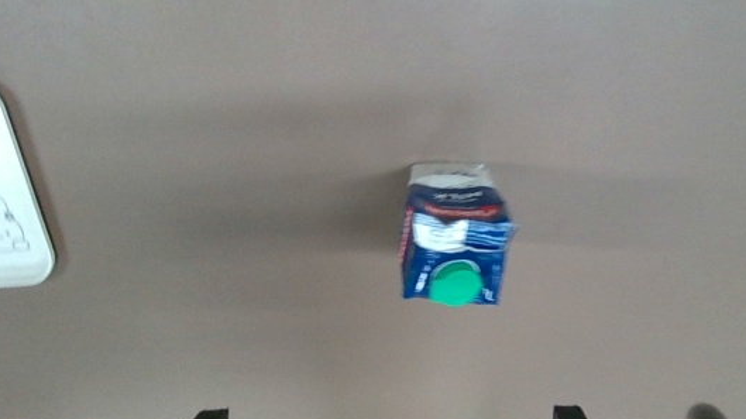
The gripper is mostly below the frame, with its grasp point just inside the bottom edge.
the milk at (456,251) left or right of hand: right
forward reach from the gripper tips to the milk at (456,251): 187 mm
